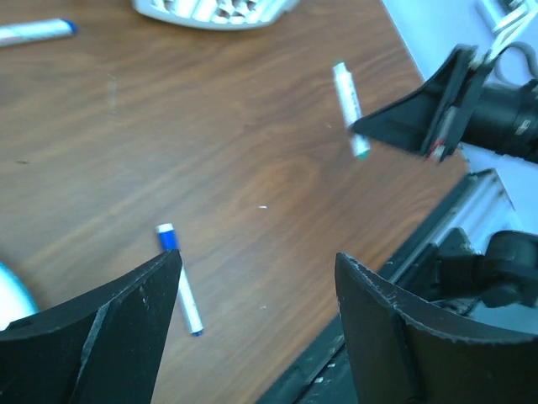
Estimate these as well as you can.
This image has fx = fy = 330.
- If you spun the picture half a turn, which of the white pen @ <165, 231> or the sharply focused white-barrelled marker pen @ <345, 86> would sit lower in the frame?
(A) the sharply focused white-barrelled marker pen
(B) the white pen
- A
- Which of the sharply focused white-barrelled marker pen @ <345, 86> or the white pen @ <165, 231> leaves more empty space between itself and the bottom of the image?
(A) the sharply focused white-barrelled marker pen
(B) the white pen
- A
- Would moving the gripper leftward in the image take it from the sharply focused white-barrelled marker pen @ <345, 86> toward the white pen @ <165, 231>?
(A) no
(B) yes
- B
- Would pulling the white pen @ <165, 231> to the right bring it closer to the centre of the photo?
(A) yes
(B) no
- A
